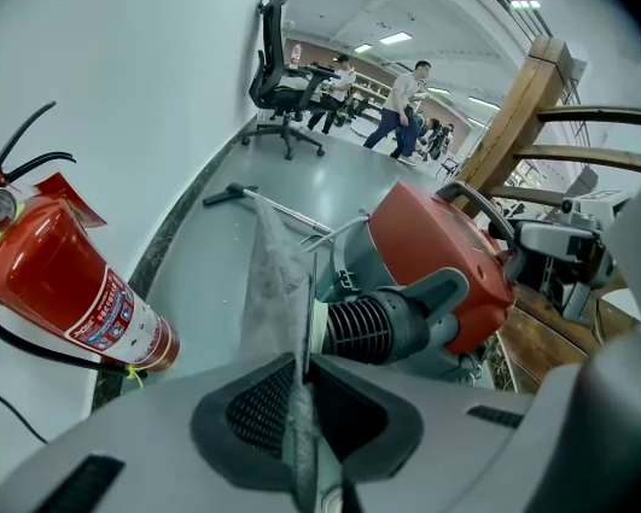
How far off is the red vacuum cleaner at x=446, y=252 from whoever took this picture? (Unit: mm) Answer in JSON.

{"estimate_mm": 138}

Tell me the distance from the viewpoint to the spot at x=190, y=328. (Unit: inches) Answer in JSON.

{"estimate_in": 14.9}

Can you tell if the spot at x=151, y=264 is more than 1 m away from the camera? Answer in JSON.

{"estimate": false}

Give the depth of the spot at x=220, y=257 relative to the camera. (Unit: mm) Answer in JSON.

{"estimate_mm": 543}

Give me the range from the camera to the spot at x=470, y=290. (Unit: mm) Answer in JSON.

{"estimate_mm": 127}

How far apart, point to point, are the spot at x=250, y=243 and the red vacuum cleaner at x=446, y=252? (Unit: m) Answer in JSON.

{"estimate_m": 0.601}

